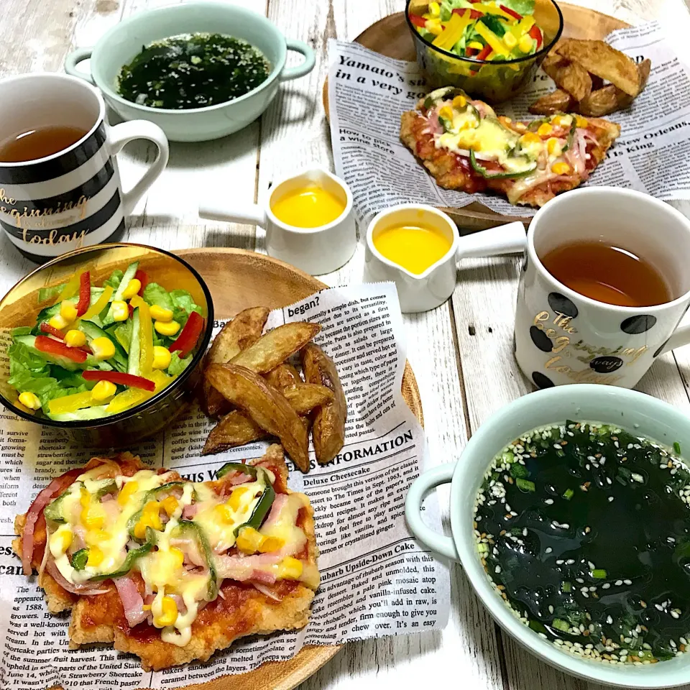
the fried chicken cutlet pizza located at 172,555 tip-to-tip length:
14 centimeters
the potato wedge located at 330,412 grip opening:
2 centimeters
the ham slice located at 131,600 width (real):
1 centimeter
